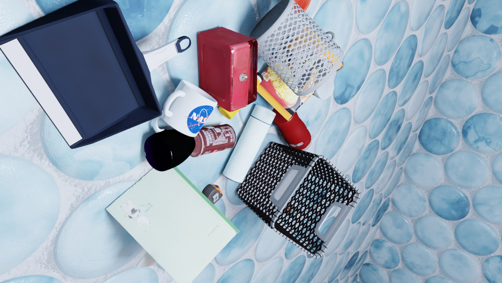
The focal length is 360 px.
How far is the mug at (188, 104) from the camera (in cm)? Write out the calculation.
Edges: (201, 88), (174, 129)
Real size across the view ≈ 10.4 cm
Size in pixels = sqrt((201 - 174)^2 + (129 - 88)^2) = 49 px
Distance from the camera = focal length * real size / size in pixels = 360 * 10.4 / 49 = 76.4 cm
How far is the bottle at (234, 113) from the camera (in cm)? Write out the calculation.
Edges: (221, 113), (263, 77)
Real size across the view ≈ 14.4 cm
Size in pixels = sqrt((263 - 221)^2 + (113 - 77)^2) = 55 px
Distance from the camera = focal length * real size / size in pixels = 360 * 14.4 / 55 = 94.3 cm
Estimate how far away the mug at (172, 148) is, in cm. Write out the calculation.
Edges: (143, 146), (195, 146)
Real size across the view ≈ 11.7 cm
Size in pixels = 195 - 143 = 52 px
Distance from the camera = focal length * real size / size in pixels = 360 * 11.7 / 52 = 81.0 cm
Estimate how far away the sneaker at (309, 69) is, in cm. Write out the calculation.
Edges: (322, 33), (322, 99)
Real size across the view ≈ 19.6 cm
Size in pixels = 99 - 33 = 66 px
Distance from the camera = focal length * real size / size in pixels = 360 * 19.6 / 66 = 106.9 cm
